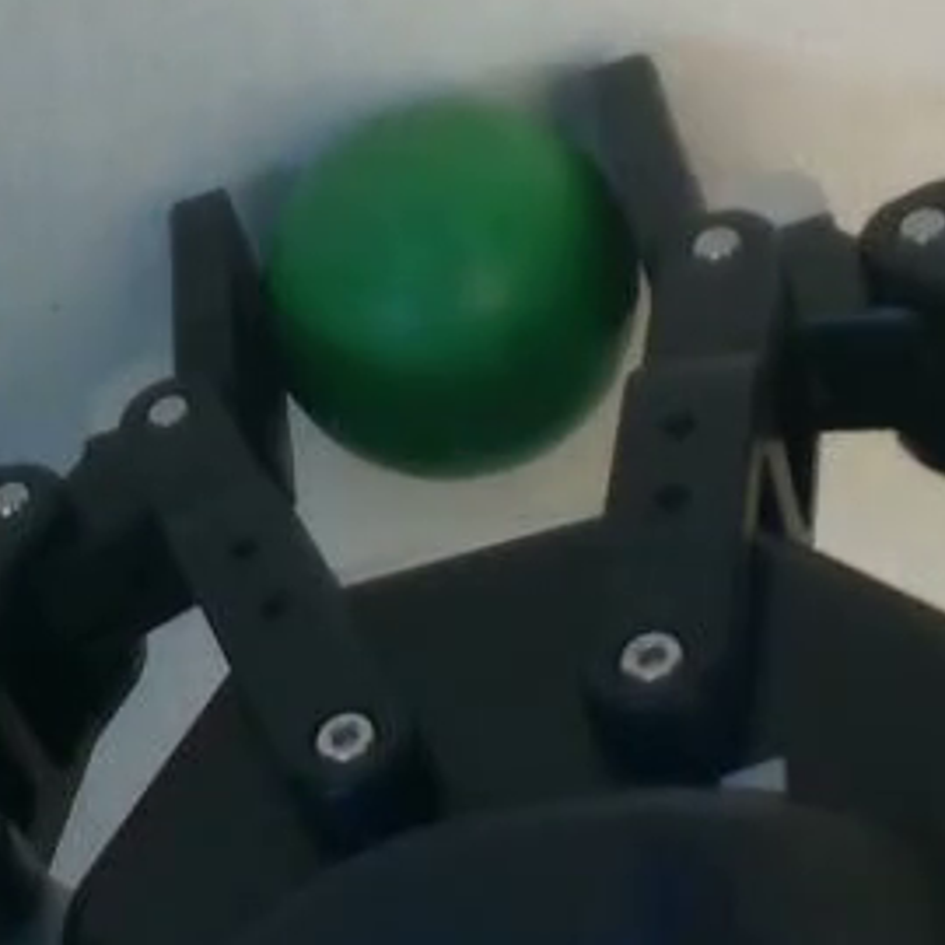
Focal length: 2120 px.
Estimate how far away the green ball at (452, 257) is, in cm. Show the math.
Physical size ≈ 4.4 cm
Opposite edges: (430, 96), (482, 470)
Size in the image = √((482 - 430)² + (470 - 96)²) = 378 px
Distance from the camera = focal length · physical size / size in the image = 2120 · 4.4 / 378 = 24.7 cm
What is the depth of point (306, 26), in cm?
25.0
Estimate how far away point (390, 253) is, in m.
0.234
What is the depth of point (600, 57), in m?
0.252
